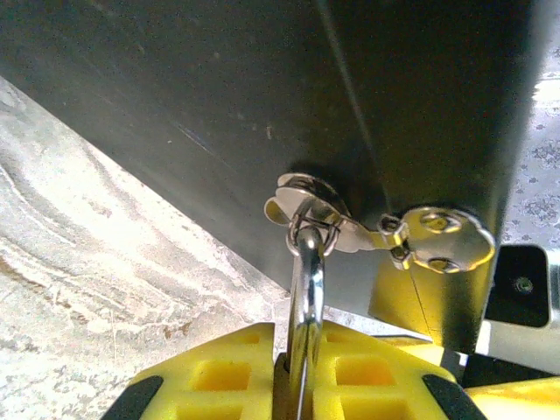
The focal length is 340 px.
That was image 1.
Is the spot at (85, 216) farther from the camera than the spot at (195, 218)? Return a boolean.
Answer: False
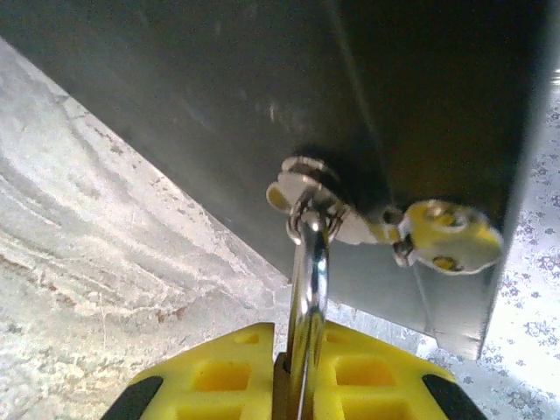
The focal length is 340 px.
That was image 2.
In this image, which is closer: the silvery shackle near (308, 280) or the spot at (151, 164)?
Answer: In this photo, of the silvery shackle near (308, 280) and the spot at (151, 164), the one closer to the camera is the silvery shackle near (308, 280).
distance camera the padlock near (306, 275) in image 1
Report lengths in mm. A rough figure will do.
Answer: The padlock near (306, 275) in image 1 is at a depth of 65 millimeters.
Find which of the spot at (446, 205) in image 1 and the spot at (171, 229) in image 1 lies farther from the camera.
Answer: Between the spot at (446, 205) in image 1 and the spot at (171, 229) in image 1, the one lying at greater depth is the spot at (171, 229) in image 1.
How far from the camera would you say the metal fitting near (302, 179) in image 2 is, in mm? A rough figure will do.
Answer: Along the camera's viewing axis, the metal fitting near (302, 179) in image 2 is 60 millimeters out.
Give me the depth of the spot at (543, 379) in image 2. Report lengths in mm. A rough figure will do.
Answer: The distance between the camera and the spot at (543, 379) in image 2 comes out to 506 millimeters.
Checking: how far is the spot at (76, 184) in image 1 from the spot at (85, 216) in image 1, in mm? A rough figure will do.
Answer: The distance separating the spot at (76, 184) in image 1 and the spot at (85, 216) in image 1 is roughly 8 millimeters.
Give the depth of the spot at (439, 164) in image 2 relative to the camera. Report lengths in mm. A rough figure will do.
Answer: Relative to the camera, the spot at (439, 164) in image 2 sits at a depth of 49 millimeters.
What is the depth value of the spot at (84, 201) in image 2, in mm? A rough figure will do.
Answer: In camera coordinates, the spot at (84, 201) in image 2 has a depth of 84 millimeters.
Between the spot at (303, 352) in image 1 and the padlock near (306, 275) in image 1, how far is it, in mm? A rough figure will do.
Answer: Going straight from the padlock near (306, 275) in image 1 to the spot at (303, 352) in image 1 covers 14 millimeters.
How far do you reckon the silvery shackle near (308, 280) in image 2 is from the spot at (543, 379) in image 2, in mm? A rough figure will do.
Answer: A straight line from the silvery shackle near (308, 280) in image 2 to the spot at (543, 379) in image 2 would be 639 millimeters long.
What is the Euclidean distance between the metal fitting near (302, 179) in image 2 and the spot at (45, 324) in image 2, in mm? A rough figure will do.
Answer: Measured point to point, the metal fitting near (302, 179) in image 2 and the spot at (45, 324) in image 2 are 73 millimeters apart.
